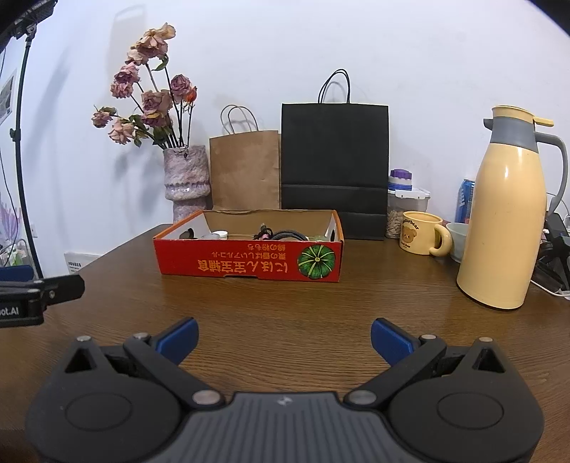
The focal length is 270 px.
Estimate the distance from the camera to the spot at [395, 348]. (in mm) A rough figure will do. Roughly 102 mm.
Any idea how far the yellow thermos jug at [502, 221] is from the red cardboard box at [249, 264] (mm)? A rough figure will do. Roughly 407 mm.
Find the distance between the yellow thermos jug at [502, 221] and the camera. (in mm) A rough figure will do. Roughly 287 mm.
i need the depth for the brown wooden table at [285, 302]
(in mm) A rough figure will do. Roughly 380 mm.
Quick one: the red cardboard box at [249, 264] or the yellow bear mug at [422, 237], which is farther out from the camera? The yellow bear mug.
